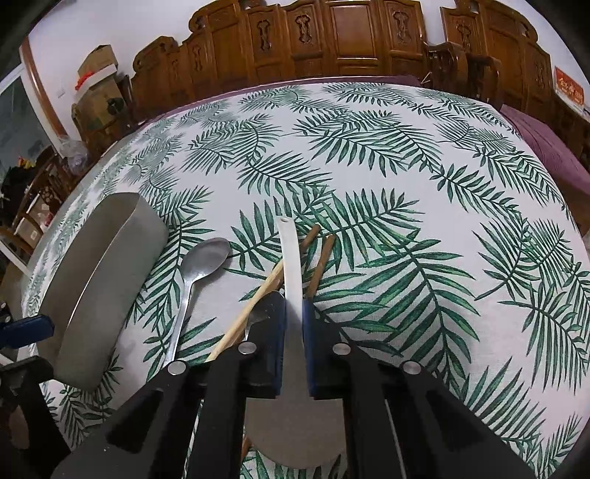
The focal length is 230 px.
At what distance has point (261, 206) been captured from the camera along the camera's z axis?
0.207 meters

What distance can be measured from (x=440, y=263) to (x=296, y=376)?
0.122m

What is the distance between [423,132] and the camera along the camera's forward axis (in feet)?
0.784

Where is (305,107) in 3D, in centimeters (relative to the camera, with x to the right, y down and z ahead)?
(2.1, -24.7, 34.4)

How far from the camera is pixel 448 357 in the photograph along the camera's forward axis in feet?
0.331

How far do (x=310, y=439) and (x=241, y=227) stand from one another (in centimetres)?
17.0

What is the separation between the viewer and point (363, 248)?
0.159m

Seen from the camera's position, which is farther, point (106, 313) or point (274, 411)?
point (106, 313)

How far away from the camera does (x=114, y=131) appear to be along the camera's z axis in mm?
1209

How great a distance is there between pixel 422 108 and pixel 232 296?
401 millimetres

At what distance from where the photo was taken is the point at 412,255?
146mm

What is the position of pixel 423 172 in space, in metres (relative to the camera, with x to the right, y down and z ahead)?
(0.130, -0.076, 0.192)

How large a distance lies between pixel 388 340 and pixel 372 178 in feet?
0.479

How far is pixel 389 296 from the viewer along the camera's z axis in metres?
0.134

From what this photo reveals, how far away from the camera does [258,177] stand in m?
0.236

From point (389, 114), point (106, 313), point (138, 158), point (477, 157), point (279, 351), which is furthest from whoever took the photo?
point (138, 158)

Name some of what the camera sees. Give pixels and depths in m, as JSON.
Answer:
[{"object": "leaf-printed cloth", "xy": [368, 154], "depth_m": 0.224}]

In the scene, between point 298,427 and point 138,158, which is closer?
point 298,427
